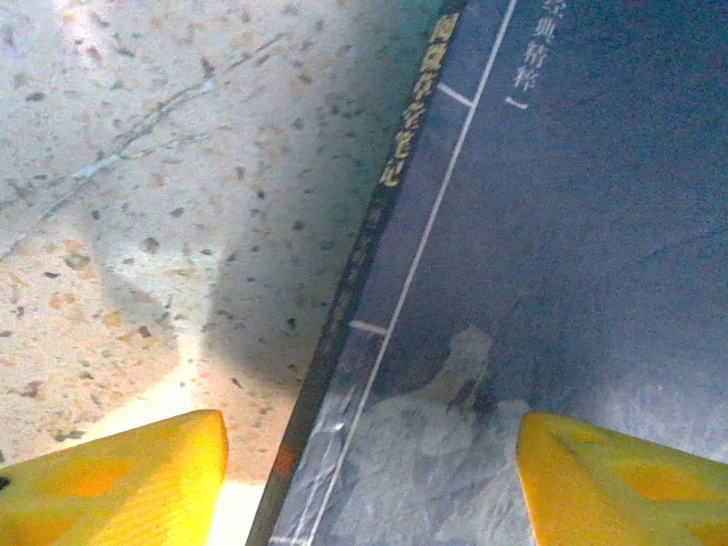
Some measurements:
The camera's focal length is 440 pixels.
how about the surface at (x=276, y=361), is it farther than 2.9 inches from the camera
yes
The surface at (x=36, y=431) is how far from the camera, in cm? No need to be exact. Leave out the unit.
9
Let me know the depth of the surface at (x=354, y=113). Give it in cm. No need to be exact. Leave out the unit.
12
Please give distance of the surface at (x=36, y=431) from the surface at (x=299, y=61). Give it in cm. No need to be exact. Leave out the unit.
10
